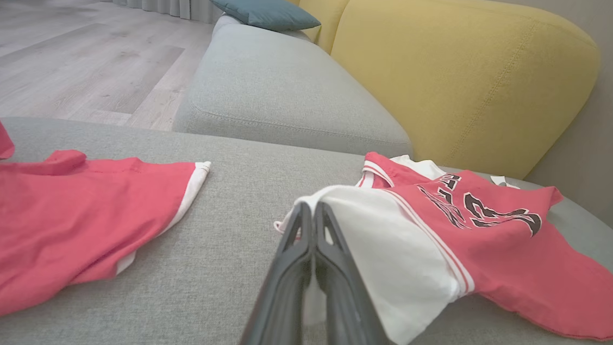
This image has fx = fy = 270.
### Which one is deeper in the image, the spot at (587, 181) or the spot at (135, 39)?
The spot at (135, 39)

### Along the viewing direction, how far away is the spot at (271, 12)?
145.2 cm

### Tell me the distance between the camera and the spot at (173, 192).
22.7 cm

